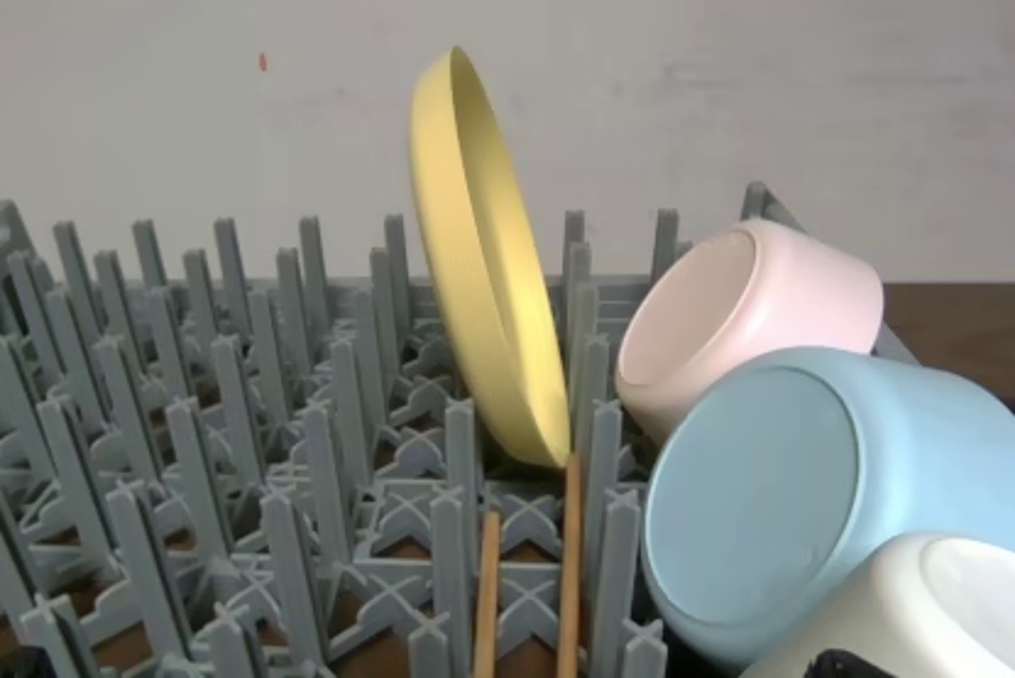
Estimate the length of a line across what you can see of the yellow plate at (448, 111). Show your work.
Physical size ~ 15.4 cm
Edge pixels: (433, 68), (536, 463)
Apparent size = sqrt((536 - 433)**2 + (463 - 68)**2) = 408 px
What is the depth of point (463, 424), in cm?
28.6
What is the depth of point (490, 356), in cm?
28.0
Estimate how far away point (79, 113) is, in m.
0.585
